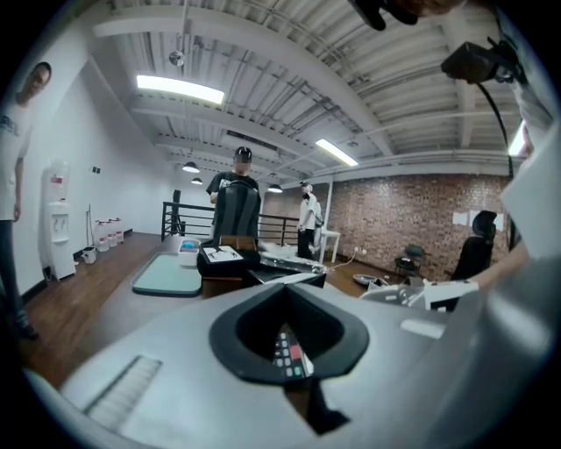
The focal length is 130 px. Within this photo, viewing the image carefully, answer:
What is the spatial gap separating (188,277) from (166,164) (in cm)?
541.5

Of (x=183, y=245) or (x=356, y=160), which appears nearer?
(x=183, y=245)

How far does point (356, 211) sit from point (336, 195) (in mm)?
873

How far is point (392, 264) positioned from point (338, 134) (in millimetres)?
3118

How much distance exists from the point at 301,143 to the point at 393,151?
2.129 meters

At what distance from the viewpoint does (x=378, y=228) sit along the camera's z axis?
2773 millimetres

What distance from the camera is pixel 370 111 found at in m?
1.496

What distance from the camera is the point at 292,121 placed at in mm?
2258

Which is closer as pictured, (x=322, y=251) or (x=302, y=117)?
(x=302, y=117)

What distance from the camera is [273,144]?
278.2 cm

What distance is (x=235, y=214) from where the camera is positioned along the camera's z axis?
758mm

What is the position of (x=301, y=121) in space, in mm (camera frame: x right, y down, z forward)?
(420, -1928, 2220)

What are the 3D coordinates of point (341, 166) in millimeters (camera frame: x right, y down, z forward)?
(1716, -1493, 3328)

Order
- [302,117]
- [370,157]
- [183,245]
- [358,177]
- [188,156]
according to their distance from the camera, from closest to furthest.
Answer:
[183,245]
[302,117]
[370,157]
[358,177]
[188,156]

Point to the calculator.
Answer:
[289,355]

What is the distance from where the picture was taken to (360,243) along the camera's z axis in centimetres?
311.3

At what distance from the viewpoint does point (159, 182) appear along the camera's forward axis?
3.454m

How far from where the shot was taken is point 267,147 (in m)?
3.015
